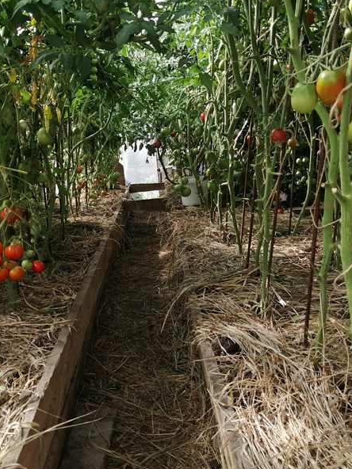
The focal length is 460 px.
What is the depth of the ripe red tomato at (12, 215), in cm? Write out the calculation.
Opposite edges: (0, 214), (23, 214)
Physical size ~ 10.0 cm
Apparent size = 23 - 0 = 23 px
Depth = focal length * physical size / apparent size = 460 * 10.0 / 23 = 200.0 cm
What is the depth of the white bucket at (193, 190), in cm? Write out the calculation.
Opposite edges: (186, 177), (192, 206)
Physical size ~ 33.9 cm
Apparent size = sqrt((192 - 186)**2 + (206 - 177)**2) = 30 px
Depth = focal length * physical size / apparent size = 460 * 33.9 / 30 = 519.8 cm
